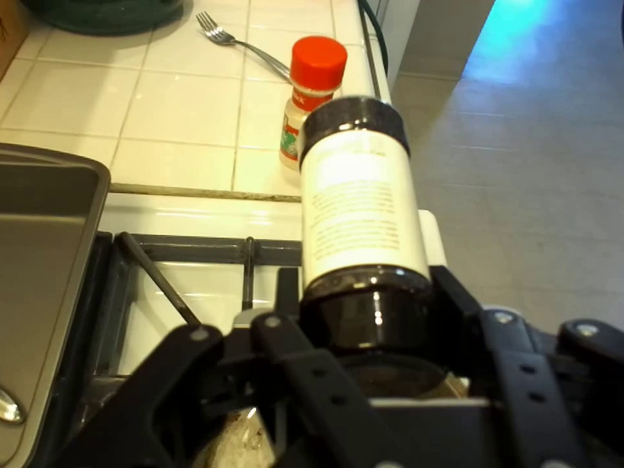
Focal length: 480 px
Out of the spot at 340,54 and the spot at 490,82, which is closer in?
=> The spot at 340,54 is closest.
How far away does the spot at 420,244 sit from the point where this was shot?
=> Looks like 16 centimetres.
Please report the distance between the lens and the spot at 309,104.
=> 40 centimetres.
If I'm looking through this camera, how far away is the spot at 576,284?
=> Roughly 161 centimetres.
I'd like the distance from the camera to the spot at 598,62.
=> About 249 centimetres from the camera.
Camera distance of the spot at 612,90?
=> Maybe 234 centimetres.
